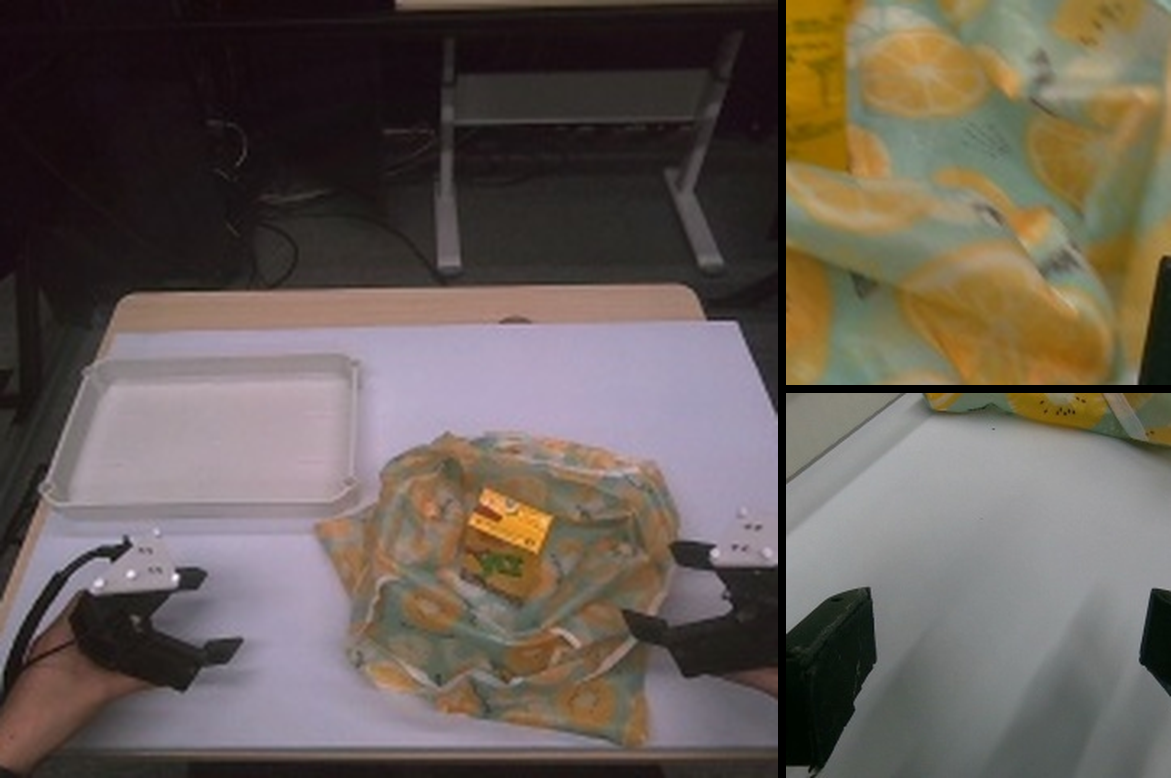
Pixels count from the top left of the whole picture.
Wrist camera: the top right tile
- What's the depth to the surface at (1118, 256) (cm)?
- Around 14.7 cm.
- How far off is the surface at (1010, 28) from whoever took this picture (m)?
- Around 0.188 m.
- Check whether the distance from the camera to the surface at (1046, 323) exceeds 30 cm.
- No.
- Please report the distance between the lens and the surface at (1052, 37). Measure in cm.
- Around 18.1 cm.
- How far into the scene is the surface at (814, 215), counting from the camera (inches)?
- Around 4.8 in.
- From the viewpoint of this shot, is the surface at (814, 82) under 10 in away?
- Yes.
